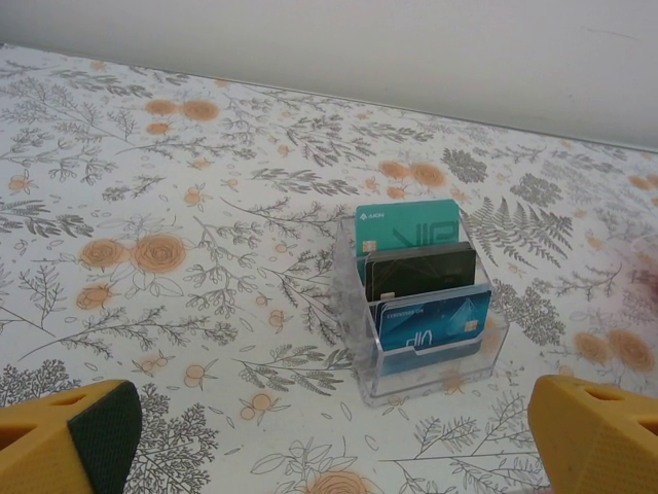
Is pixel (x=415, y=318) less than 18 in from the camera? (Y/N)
Y
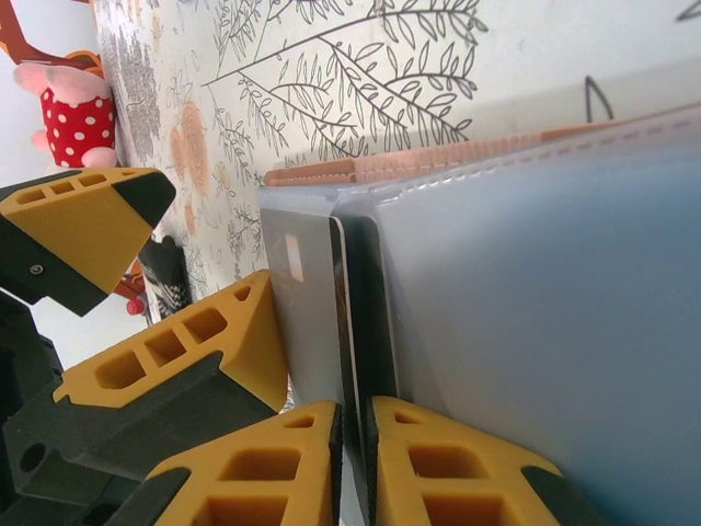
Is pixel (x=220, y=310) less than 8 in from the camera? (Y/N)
Y
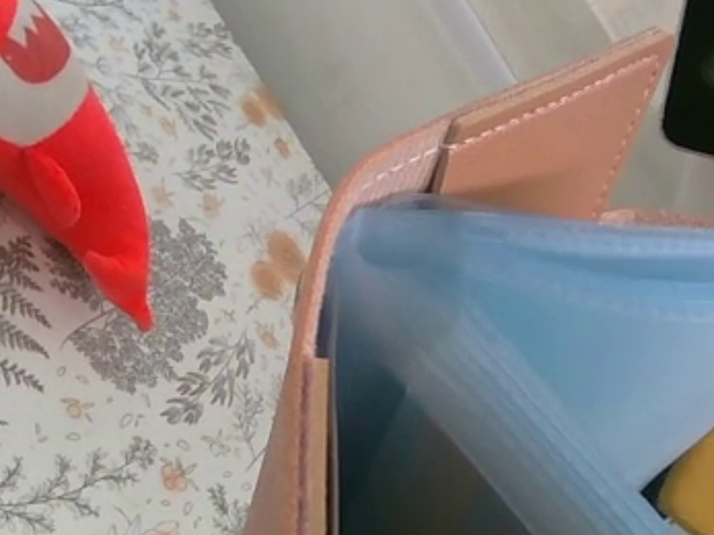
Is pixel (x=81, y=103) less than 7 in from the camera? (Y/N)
N
